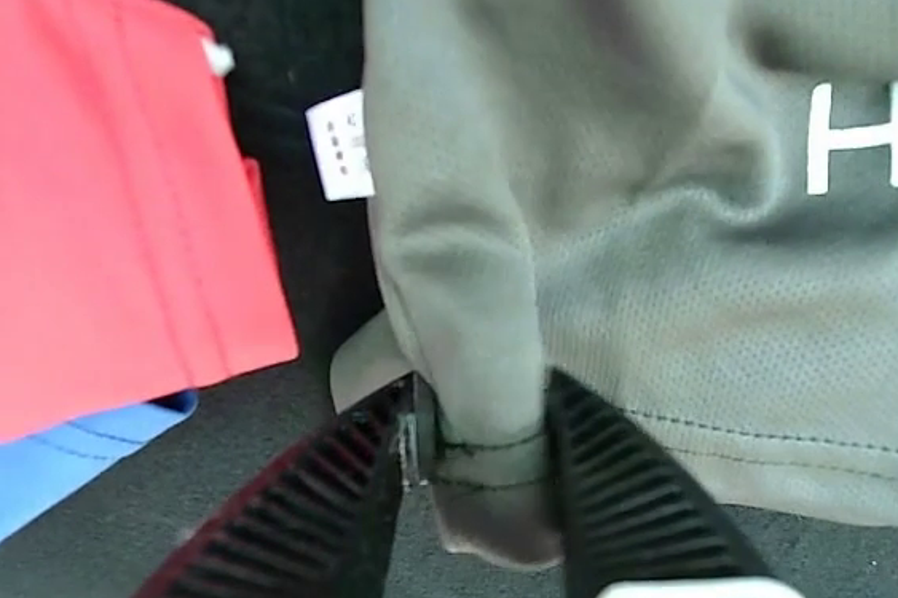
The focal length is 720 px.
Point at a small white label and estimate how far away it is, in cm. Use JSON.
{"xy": [338, 144], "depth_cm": 12.9}
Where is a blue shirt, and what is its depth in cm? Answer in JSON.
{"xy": [78, 458], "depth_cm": 12.8}
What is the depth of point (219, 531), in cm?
8.9
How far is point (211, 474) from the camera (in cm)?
18.5
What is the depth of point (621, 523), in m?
0.092
